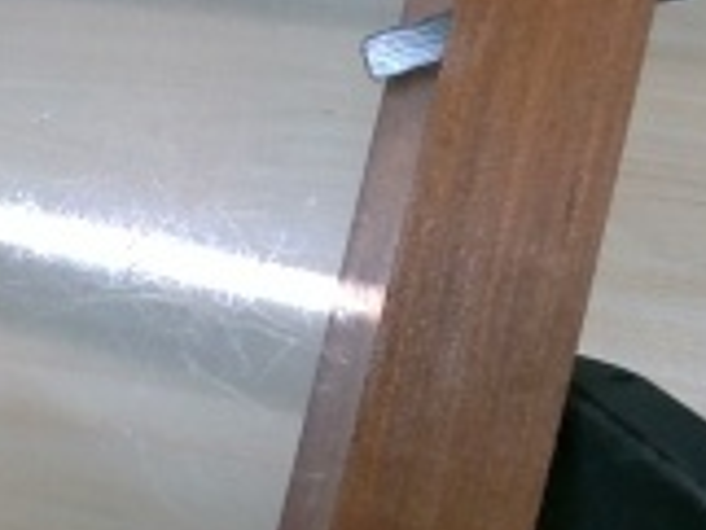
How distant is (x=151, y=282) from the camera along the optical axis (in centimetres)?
20.4

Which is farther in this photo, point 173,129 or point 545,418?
point 173,129

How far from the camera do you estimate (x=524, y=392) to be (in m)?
0.083

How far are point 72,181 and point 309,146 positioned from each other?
0.056m

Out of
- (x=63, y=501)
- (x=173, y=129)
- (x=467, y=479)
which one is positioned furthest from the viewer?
(x=173, y=129)

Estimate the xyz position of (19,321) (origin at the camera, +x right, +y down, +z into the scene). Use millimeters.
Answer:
(-72, 12, 199)

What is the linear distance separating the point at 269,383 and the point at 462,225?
11.0 cm

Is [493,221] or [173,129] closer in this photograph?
[493,221]

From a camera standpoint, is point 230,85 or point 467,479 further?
point 230,85

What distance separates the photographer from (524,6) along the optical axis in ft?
0.289

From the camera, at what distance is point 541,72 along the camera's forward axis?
0.288ft

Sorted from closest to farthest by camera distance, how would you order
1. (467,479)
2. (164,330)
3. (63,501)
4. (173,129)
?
(467,479)
(63,501)
(164,330)
(173,129)

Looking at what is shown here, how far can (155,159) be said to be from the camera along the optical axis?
22.5 cm

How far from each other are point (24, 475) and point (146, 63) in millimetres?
116

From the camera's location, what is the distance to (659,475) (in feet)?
0.256

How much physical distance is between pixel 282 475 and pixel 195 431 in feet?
0.065

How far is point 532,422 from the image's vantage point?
0.272ft

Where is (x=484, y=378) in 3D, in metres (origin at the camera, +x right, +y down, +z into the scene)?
(0.011, 0.010, 0.084)

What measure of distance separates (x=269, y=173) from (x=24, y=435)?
0.082m

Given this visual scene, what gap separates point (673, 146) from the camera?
0.729 feet

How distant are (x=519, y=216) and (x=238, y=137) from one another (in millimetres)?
151

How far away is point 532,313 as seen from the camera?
0.085 m

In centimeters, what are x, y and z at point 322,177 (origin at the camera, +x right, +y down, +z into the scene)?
(-0.8, -2.0, 22.0)
